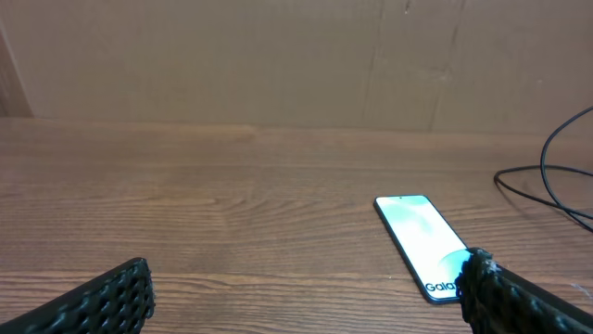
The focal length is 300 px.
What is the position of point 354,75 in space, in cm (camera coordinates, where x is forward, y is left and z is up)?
(57.8, -11.0, 17.6)

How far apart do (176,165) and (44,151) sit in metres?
0.224

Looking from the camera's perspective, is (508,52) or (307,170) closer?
(307,170)

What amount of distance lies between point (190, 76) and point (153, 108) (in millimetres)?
104

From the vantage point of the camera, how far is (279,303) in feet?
0.887

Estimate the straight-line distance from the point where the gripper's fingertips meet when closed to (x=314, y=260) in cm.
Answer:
23.1

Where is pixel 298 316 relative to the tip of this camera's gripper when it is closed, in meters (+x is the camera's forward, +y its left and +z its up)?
(0.165, -0.002, -0.096)

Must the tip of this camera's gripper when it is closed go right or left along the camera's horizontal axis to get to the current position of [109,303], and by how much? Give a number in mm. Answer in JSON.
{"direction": "left", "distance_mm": 47}

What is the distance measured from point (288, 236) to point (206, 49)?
1.274 ft

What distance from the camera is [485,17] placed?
533 mm

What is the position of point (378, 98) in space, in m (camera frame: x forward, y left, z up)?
(0.601, -0.162, 0.137)

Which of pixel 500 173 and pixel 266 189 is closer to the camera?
pixel 266 189

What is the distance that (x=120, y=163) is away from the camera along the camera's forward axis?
0.464 meters

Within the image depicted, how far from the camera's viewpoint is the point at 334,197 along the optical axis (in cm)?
41.6

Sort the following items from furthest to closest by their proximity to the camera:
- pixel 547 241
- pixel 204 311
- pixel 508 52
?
pixel 508 52 → pixel 547 241 → pixel 204 311

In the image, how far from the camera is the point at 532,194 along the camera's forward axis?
444mm

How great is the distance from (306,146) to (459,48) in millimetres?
340

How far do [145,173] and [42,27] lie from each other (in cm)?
34.3

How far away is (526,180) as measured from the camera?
47.8 cm

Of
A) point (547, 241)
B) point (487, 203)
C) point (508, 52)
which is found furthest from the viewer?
point (508, 52)

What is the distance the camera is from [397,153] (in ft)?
1.775

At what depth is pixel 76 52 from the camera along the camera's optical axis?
0.542 meters

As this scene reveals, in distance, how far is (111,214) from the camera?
36.1 centimetres

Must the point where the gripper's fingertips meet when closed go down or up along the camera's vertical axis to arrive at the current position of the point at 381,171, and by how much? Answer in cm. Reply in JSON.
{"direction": "up", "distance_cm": 2.8}

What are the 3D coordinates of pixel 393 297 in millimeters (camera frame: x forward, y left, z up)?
(282, -90, -122)

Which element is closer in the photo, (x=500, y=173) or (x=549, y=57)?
(x=500, y=173)

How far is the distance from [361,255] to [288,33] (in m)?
0.406
